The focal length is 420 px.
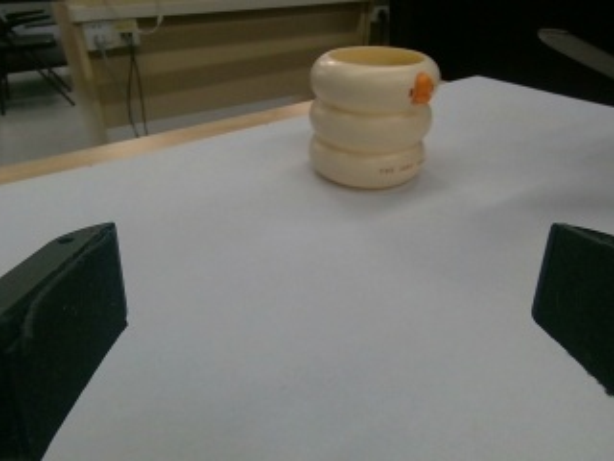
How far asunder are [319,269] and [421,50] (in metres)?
1.462

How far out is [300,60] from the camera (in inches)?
70.01

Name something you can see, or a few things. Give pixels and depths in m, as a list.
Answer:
- cream ribbed cup [373,116]: 0.323 m

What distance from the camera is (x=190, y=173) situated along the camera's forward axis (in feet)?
1.264

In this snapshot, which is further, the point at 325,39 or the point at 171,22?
the point at 325,39

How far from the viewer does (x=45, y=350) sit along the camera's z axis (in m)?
0.062

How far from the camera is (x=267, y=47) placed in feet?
5.466

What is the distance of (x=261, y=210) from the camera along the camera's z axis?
0.332 metres

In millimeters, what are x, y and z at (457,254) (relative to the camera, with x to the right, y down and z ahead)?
(102, 16, 289)

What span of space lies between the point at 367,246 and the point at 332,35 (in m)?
1.733

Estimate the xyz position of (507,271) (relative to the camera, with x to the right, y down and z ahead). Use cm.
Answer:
(12.8, 2.7, 27.4)

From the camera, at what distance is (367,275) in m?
0.269

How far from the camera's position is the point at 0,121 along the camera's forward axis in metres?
2.544

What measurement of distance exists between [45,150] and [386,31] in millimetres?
1850

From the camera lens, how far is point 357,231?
0.310m

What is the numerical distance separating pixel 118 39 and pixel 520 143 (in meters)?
1.373

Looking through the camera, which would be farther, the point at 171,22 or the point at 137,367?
the point at 171,22

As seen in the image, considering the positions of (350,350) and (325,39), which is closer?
(350,350)
